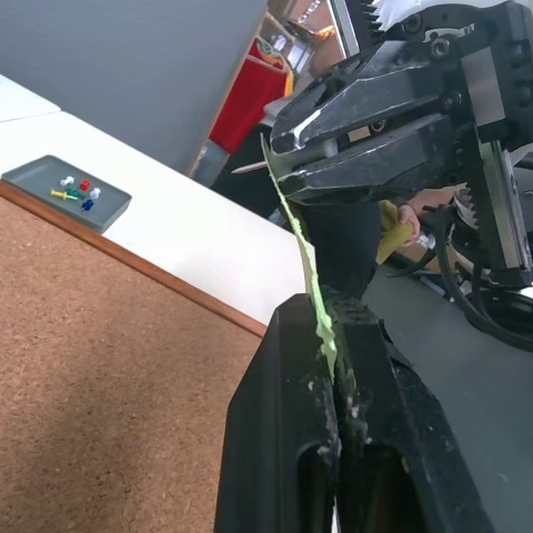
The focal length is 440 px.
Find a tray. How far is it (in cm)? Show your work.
Position in the image: (38, 177)
Edge pixels: (24, 164), (119, 216)
Size in pixels = √((119 − 24)² + (216 − 164)²) = 108 px
Physical size ≈ 9.6 cm
Depth = focal length × physical size ÷ size in pixels = 440 × 9.6 ÷ 108 = 39.1 cm
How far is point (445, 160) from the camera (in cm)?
13.2
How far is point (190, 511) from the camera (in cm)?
20.3
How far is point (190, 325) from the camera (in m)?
0.32
